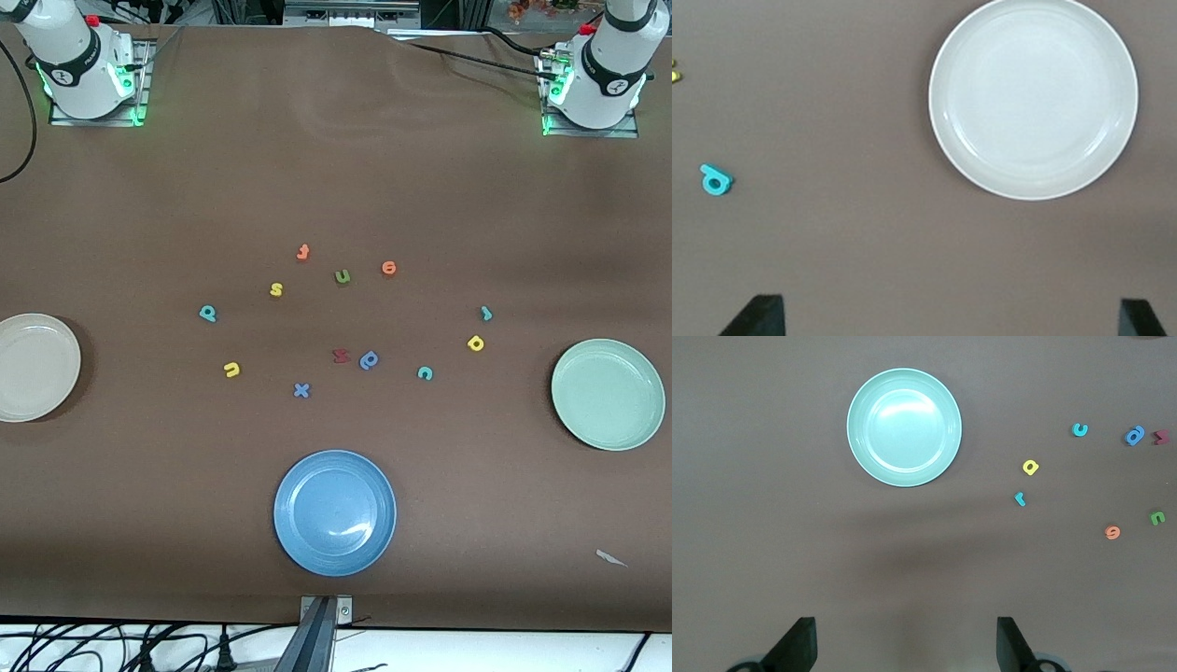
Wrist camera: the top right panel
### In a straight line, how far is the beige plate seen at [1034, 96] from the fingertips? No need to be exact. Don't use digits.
Forty centimetres.

